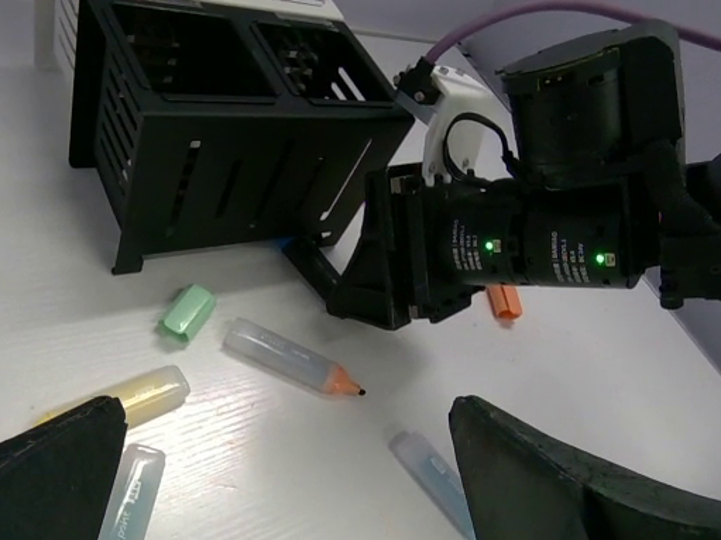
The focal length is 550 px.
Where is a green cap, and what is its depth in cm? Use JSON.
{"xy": [188, 313], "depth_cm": 35.2}
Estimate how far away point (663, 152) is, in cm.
22.6
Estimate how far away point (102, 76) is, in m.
0.33
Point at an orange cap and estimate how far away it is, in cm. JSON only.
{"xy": [505, 299], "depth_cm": 49.3}
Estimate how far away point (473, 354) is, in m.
0.46
